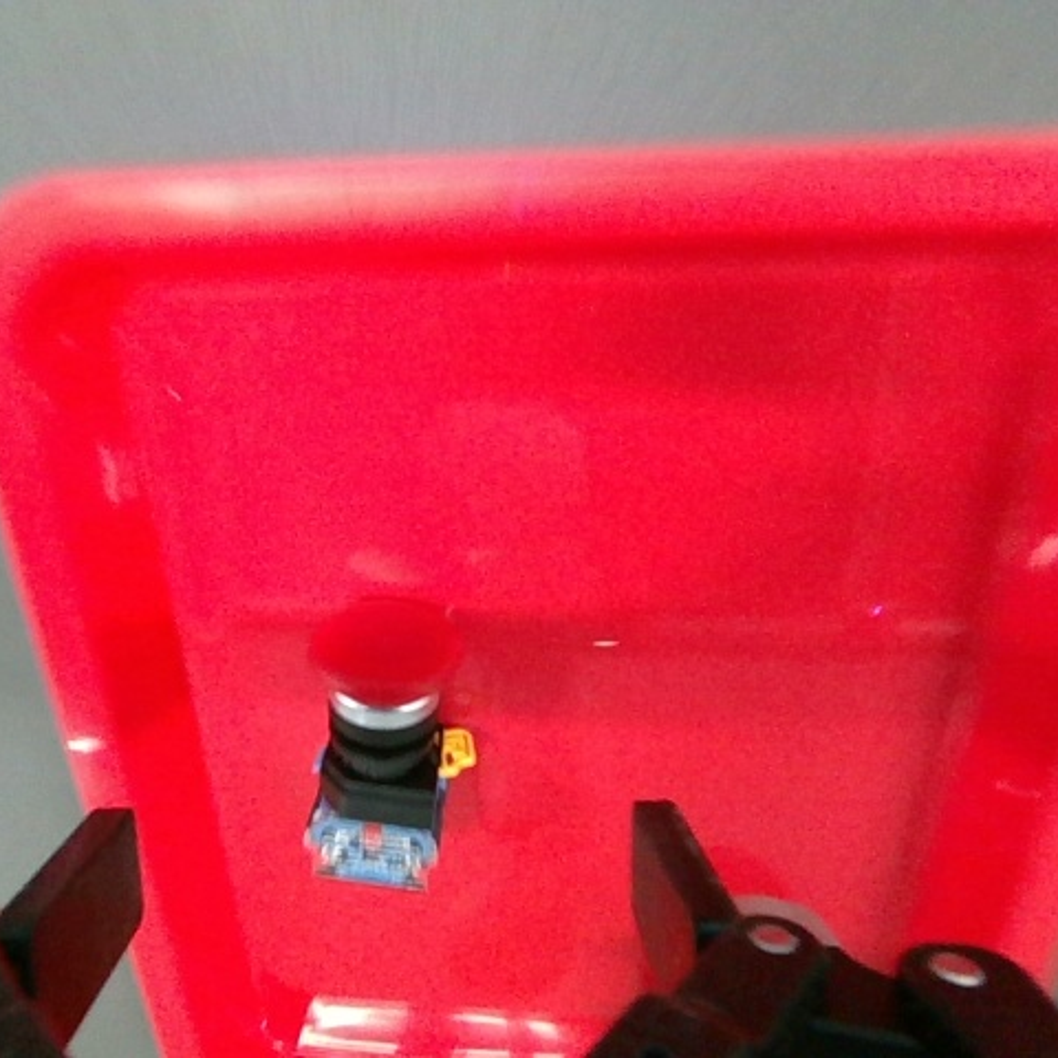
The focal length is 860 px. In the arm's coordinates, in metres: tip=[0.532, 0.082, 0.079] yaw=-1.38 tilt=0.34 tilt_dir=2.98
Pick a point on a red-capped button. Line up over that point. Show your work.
Red-capped button: pixel (384, 651)
Spot straight below the gripper: (431, 684)
Error right in the picture ≈ -0.015 m
Error up in the picture ≈ 0.001 m
Picture right, in the arm's axes = (cos(yaw), sin(yaw)) = (cos(-1.38), sin(-1.38)) = (0.190, -0.982)
Picture up, in the arm's axes = (-sin(yaw), cos(yaw)) = (0.982, 0.190)
Move = error right * picture right + error up * picture up = -0.015 * (0.190, -0.982) + 0.001 * (0.982, 0.190) = (-0.002, 0.015) m
Goal = tip + move = (0.532, 0.082) + (-0.002, 0.015) = (0.530, 0.097) m
Distance to move = sqrt((-0.002)^2 + 0.015^2) = 0.015 m
Lined up to begin with (within 0.02 m)? 0.015 < 0.02, so yes
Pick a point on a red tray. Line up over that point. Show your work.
Red tray: pixel (748, 441)
Spot straight below the gripper: (431, 684)
Error right in the picture ≈ 0.076 m
Error up in the picture ≈ 0.061 m
Picture right, in the arm's axes = (cos(yaw), sin(yaw)) = (cos(-1.38), sin(-1.38)) = (0.190, -0.982)
Picture up, in the arm's axes = (-sin(yaw), cos(yaw)) = (0.982, 0.190)
Move = error right * picture right + error up * picture up = 0.076 * (0.190, -0.982) + 0.061 * (0.982, 0.190) = (0.074, -0.063) m
Goal = tip + move = (0.532, 0.082) + (0.074, -0.063) = (0.606, 0.019) m
Distance to move = sqrt(0.074^2 + (-0.063)^2) = 0.097 m
Lined up to begin with (within 0.02 m)? 0.097 >= 0.02, so no
